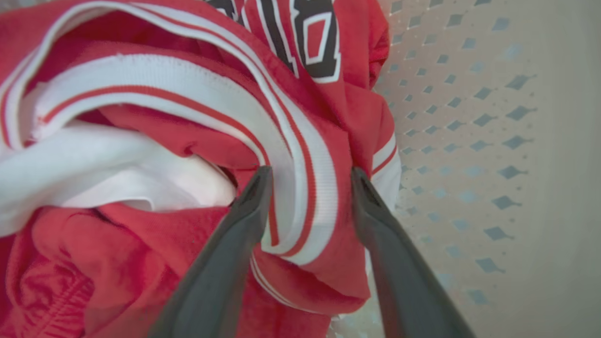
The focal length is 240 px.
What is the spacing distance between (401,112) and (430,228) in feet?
0.264

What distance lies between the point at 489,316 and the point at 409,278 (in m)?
0.059

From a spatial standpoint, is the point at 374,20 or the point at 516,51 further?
the point at 374,20

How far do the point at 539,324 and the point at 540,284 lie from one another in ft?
0.042

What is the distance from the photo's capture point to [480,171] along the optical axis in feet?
0.368

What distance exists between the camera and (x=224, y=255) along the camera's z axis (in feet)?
0.221

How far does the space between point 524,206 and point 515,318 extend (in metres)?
0.041

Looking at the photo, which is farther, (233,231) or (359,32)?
(359,32)

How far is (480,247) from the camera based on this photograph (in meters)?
0.102

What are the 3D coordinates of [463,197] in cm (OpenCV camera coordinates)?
(8.2, 1.4, 11.8)

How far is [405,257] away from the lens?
67 mm

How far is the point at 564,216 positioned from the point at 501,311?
0.041 m

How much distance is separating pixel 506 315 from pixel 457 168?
0.225ft

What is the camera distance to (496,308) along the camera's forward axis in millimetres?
88

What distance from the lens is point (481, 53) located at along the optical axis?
0.105 metres

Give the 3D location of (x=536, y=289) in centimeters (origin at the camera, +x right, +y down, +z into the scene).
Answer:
(8.2, 4.2, 7.9)

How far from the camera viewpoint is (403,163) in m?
0.163

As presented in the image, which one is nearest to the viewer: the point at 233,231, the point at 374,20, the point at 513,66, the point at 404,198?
the point at 233,231

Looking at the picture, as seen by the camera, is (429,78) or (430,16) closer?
(430,16)

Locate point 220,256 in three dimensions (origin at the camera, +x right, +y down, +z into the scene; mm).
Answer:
(-22, 24, 67)

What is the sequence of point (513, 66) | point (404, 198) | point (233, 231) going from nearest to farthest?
1. point (233, 231)
2. point (513, 66)
3. point (404, 198)

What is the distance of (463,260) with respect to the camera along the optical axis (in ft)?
0.353

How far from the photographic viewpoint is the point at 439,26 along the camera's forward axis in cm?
11.2
